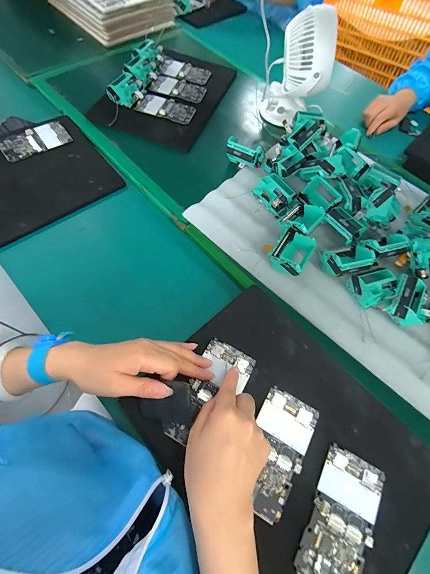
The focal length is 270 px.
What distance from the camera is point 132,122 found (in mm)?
576

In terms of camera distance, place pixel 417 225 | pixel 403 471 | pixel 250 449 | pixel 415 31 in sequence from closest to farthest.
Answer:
1. pixel 250 449
2. pixel 403 471
3. pixel 417 225
4. pixel 415 31

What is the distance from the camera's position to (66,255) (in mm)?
509

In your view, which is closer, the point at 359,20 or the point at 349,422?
the point at 349,422

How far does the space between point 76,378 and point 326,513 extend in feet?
1.005

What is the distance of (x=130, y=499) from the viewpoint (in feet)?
0.771

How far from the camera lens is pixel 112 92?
22.69 inches

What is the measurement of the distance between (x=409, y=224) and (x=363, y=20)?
1.175 metres

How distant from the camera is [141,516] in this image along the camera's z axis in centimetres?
22.3

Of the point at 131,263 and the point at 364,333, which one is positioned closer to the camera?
the point at 364,333

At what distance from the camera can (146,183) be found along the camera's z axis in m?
0.536

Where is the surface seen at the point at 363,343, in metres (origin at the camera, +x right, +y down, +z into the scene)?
(0.228, 0.086, 0.420)

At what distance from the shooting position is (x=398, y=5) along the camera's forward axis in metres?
1.008

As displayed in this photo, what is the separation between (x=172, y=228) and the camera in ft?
1.849

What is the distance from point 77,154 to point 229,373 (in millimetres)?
522

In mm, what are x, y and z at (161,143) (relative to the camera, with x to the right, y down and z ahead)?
(-109, -294, 556)

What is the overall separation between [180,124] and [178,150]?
0.074m

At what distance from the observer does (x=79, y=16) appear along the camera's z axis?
0.670 meters

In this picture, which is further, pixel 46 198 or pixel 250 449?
pixel 46 198

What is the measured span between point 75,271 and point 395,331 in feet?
1.867

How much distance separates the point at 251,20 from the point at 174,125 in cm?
58.2

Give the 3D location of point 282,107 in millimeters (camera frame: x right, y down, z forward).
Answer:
(153, -408, 618)

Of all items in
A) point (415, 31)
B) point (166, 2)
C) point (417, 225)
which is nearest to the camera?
point (417, 225)
